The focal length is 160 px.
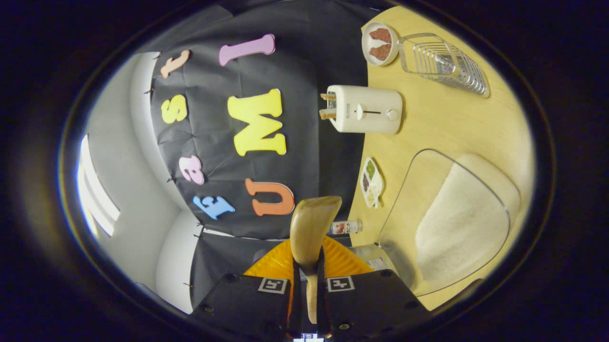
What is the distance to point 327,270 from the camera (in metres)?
0.08

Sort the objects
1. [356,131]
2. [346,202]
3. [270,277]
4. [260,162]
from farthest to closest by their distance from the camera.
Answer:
[346,202], [260,162], [356,131], [270,277]

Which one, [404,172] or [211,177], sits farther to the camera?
[211,177]

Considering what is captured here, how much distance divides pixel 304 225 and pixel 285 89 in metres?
0.68

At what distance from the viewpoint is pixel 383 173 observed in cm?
47.8

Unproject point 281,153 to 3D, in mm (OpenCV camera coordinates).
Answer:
(-111, -123, 764)

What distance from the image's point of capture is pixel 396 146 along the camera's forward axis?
389 millimetres

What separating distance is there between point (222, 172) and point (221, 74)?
2.120 feet

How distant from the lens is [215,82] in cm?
54.9

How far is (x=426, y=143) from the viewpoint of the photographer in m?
0.25

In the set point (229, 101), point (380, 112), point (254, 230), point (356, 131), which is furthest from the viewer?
point (254, 230)

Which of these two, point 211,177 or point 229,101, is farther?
point 211,177

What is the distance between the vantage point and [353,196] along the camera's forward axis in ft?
2.84

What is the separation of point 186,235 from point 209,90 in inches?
80.82

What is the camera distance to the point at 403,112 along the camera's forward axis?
31.4 centimetres

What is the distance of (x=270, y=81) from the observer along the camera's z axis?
1.834ft

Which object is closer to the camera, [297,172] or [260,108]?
[260,108]

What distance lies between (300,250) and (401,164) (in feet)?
1.33

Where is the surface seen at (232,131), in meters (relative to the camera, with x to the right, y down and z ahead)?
(-0.376, -0.258, 0.715)

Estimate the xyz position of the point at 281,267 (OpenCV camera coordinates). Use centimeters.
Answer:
(-1.4, 6.7, 8.0)

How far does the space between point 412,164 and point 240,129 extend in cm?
75.8

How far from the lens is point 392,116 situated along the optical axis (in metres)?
0.29

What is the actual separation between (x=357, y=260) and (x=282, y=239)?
1136mm
